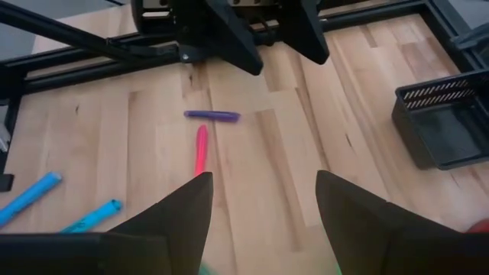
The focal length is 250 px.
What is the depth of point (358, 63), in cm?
40.5
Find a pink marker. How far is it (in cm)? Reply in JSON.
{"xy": [200, 150], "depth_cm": 36.1}
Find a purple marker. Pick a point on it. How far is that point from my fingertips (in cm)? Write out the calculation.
Where the fingertips would meet: at (266, 181), depth ≈ 10.9 cm
Purple marker: at (212, 115), depth ≈ 38.1 cm
Ahead = object depth - fingertip depth = 38.1 - 10.9 = 27.2 cm
Right of the fingertips ≈ -5.7 cm
Down from the fingertips ≈ -5.5 cm
Straight-line distance = √(ahead² + right² + down²) = √(27.2² + (-5.7)² + (-5.5)²) = 28.3 cm
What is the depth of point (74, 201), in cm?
34.9
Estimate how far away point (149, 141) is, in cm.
37.9
